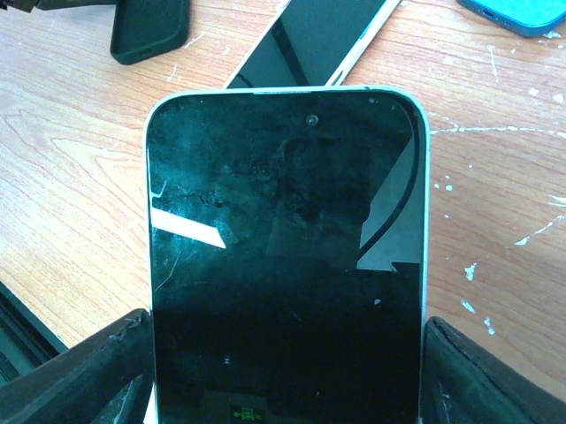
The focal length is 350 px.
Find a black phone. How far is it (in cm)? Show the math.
Pixel: (289, 324)
Edges: (150, 255), (425, 255)
Size in the image = 425 - 150 = 275 px
Real size: about 7.1 cm
Depth = focal length * real size / size in the image = 350 * 7.1 / 275 = 9.0 cm
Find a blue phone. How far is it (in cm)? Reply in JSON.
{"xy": [529, 18], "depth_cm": 19.4}
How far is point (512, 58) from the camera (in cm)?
20.5
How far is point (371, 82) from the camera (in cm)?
23.0
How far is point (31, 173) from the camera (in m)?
0.311
